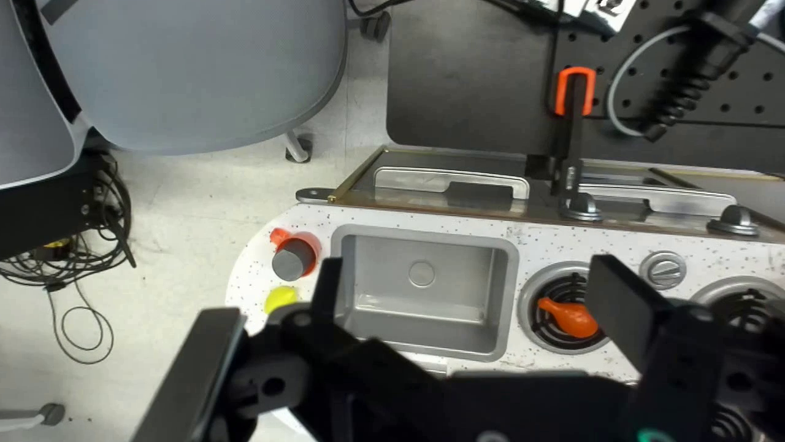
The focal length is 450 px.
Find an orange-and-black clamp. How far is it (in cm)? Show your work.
Location: (576, 77)
Endpoints: (561, 199), (578, 66)
Size in pixels = sqrt((578 - 561)^2 + (199 - 66)^2) = 134 px
True size: about 10.8 cm
Depth = focal length * true size / size in pixels = 450 * 10.8 / 134 = 36.3 cm
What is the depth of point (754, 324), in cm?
56.2
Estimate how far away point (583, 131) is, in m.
0.39
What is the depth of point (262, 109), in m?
0.68
